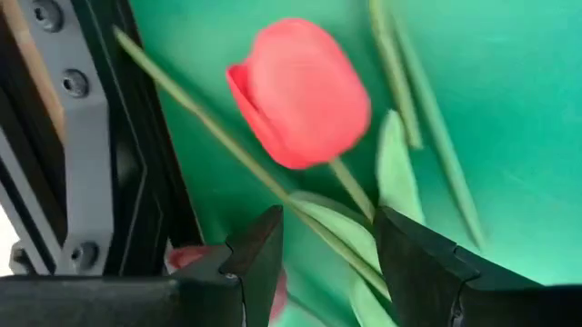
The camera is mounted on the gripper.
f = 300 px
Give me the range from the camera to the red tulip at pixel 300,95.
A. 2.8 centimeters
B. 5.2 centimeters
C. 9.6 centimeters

C

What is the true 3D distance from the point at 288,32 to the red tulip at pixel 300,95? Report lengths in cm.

2.0 centimeters

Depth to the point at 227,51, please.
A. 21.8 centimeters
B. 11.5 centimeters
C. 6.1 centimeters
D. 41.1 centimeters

B

